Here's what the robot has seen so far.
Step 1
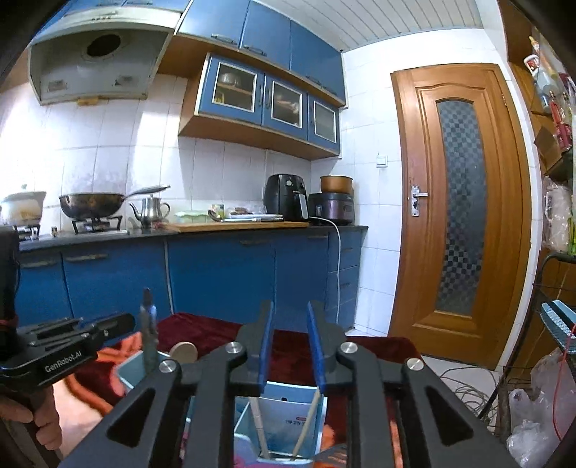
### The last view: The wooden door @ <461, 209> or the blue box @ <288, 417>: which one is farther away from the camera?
the wooden door

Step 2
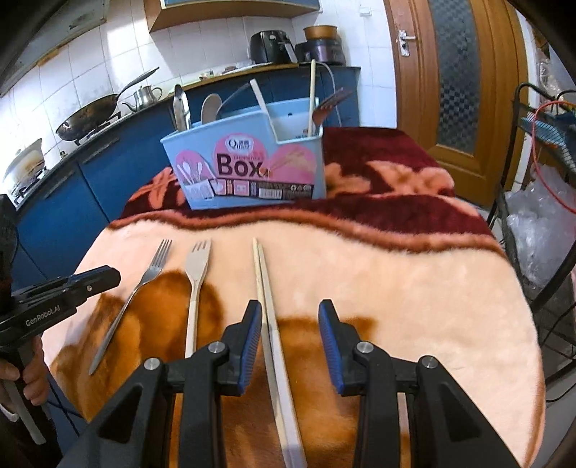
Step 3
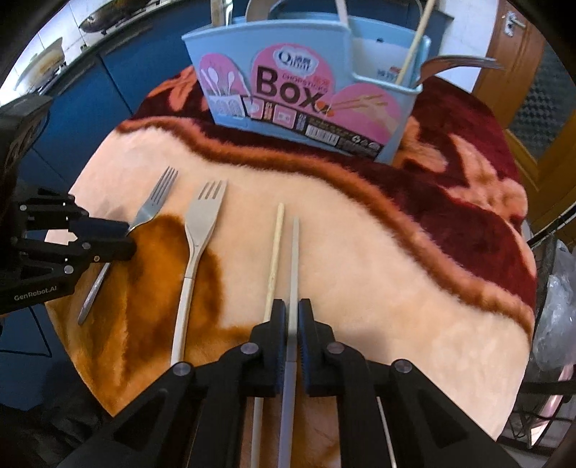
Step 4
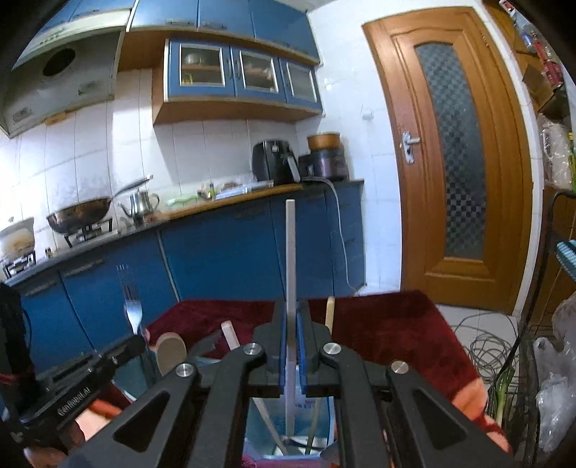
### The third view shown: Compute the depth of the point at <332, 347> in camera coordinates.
7.6 centimetres

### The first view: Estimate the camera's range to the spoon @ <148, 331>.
18.4 centimetres

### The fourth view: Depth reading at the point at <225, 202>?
73.1 centimetres

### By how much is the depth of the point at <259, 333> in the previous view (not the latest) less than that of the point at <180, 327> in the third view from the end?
6.2 centimetres

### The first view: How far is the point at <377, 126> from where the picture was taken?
128.4 centimetres

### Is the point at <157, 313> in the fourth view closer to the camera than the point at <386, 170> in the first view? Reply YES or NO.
YES

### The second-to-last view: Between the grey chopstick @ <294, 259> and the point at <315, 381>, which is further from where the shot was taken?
the grey chopstick @ <294, 259>

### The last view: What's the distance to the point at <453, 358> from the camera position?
20.4 centimetres

